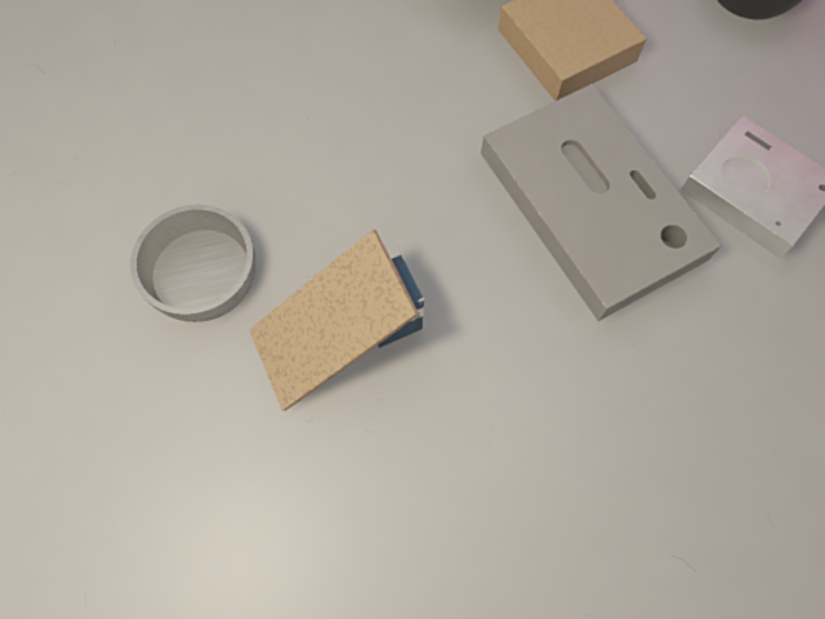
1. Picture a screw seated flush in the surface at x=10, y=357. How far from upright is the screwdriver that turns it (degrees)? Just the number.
0
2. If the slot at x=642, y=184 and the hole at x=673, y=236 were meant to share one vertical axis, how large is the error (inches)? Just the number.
2.1
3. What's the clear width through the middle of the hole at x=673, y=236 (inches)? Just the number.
0.9
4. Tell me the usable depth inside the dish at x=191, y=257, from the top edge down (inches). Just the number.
1.1
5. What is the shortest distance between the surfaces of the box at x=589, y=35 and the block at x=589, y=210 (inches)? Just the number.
0.6
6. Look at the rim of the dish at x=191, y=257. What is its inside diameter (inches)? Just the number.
3.6
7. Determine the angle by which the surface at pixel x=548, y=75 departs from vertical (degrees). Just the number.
1
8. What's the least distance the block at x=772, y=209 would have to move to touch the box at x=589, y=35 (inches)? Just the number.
4.5
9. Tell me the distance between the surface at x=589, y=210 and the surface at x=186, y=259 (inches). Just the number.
13.8
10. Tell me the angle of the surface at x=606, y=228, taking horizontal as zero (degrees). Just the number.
0
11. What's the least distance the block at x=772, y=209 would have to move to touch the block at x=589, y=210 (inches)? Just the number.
0.9
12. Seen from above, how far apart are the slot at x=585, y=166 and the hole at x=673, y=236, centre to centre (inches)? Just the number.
3.8
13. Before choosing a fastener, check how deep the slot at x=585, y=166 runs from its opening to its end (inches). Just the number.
0.3
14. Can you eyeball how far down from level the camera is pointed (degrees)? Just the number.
68
